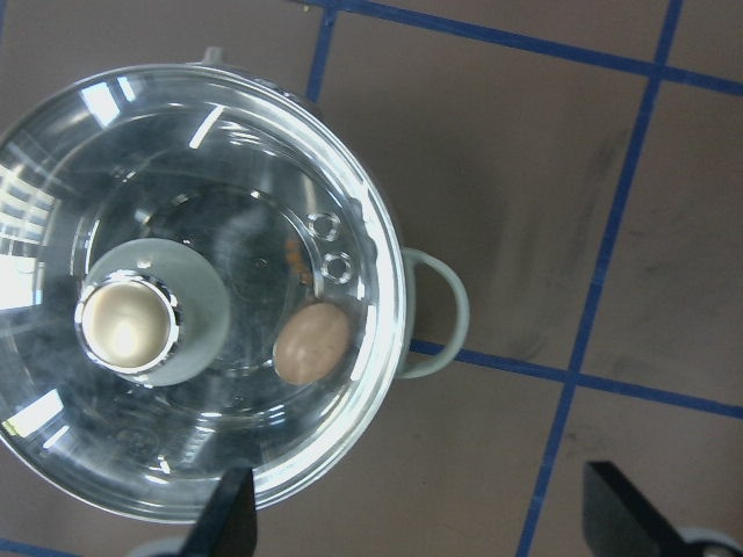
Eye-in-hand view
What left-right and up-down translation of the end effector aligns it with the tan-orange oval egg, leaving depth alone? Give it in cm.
Left 5.1 cm and up 0.4 cm
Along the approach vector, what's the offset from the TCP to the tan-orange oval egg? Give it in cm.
16.1 cm
